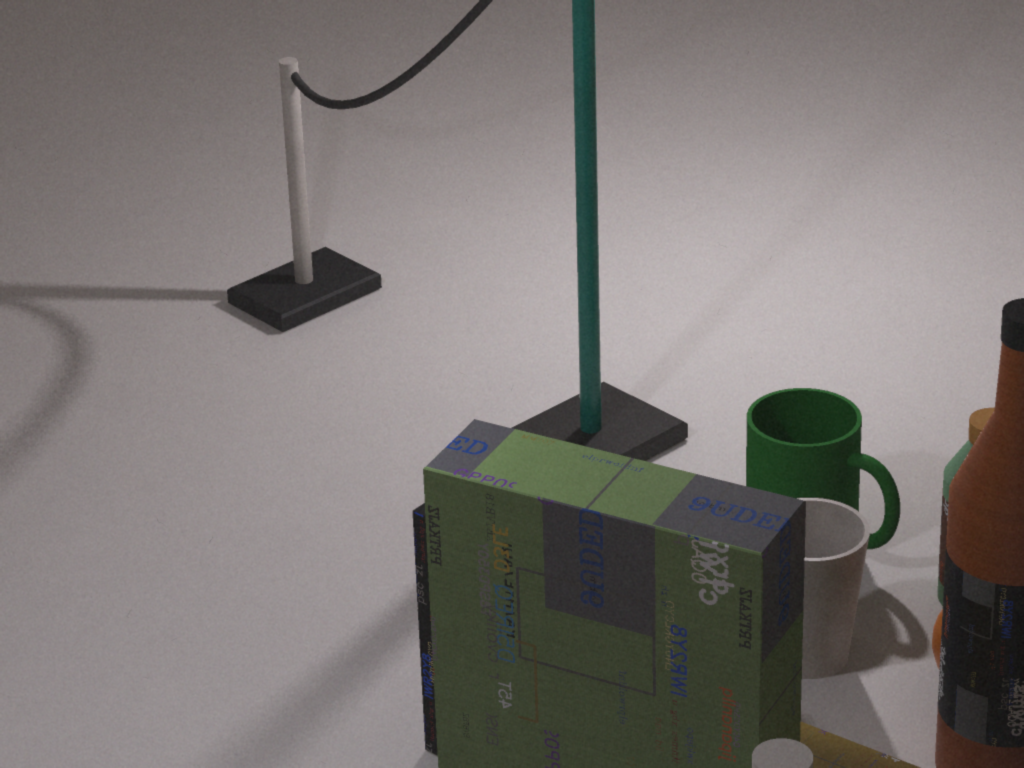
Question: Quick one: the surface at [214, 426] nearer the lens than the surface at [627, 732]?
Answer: No

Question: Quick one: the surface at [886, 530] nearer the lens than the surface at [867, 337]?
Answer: Yes

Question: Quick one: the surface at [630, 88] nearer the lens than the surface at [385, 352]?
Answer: No

